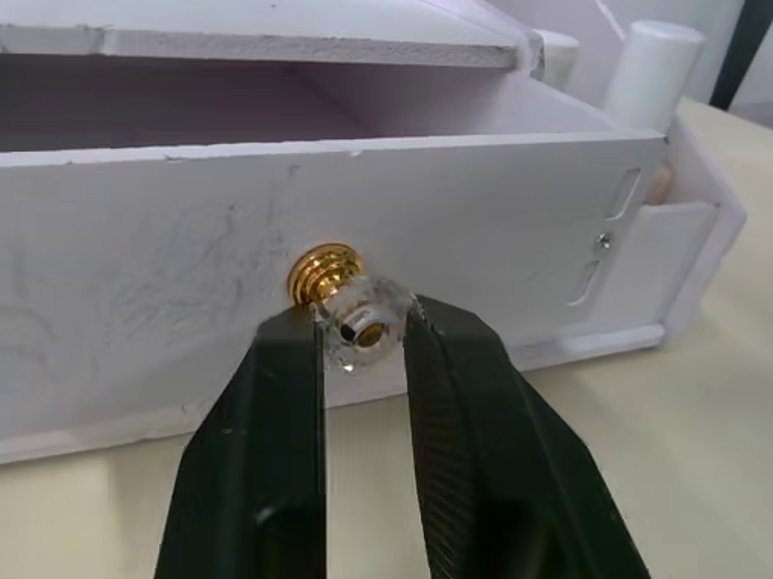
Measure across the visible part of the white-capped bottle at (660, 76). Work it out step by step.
True span: about 2.3 cm
Opposite edges: (619, 61), (684, 85)
Span in the image = sqrt((684 - 619)^2 + (85 - 61)^2) = 69 px
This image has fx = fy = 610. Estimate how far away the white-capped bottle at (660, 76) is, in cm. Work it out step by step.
Depth = focal length * true span / span in the image = 610 * 2.3 / 69 = 20.3 cm
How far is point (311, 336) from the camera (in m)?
0.08
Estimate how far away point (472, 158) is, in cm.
9.7
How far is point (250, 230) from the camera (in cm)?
9.4
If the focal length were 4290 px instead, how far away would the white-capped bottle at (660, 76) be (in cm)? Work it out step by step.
Depth = focal length * true span / span in the image = 4290 * 2.3 / 69 = 143.0 cm
